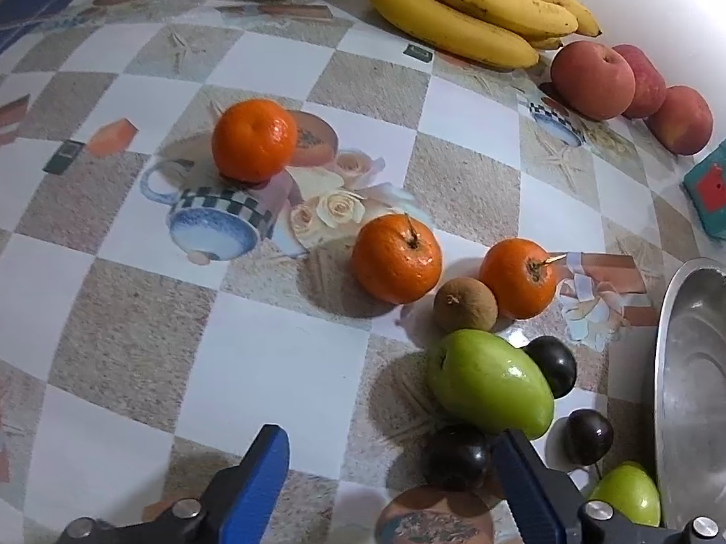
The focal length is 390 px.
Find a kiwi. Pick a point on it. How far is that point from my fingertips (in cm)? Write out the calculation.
Where the fingertips would meet: pixel (387, 429), depth ~ 13.1 cm
Kiwi: pixel (464, 302), depth ~ 15.6 cm
Forward = object depth - fingertip depth = 15.6 - 13.1 = 2.5 cm
Right of the fingertips ~ 3.1 cm
Down from the fingertips ~ -4.5 cm
Straight-line distance = sqrt(forward**2 + right**2 + down**2) = sqrt(2.5**2 + 3.1**2 + (-4.5)**2) = 6.0 cm
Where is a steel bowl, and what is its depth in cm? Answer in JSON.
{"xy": [719, 400], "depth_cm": 21.9}
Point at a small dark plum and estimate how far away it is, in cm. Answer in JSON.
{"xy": [454, 458], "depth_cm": 13.7}
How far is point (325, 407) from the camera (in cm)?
15.0
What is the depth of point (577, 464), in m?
0.16
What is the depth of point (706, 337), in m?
0.23
